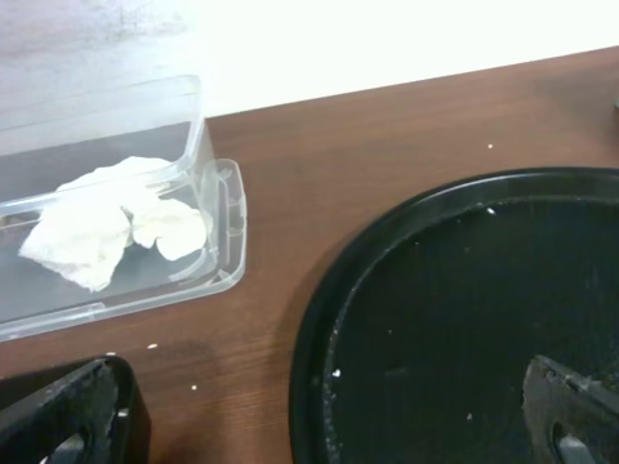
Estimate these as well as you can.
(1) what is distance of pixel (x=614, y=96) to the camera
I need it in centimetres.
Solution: Roughly 46.8 centimetres.
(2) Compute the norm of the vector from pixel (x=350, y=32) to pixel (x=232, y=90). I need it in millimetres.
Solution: Roughly 171 millimetres.
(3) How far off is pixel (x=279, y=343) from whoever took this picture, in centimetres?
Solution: Roughly 27.3 centimetres.
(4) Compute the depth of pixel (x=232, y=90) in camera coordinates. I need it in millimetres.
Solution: Roughly 564 millimetres.
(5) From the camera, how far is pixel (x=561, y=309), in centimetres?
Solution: Roughly 25.7 centimetres.
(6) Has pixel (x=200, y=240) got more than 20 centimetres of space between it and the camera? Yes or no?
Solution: Yes.
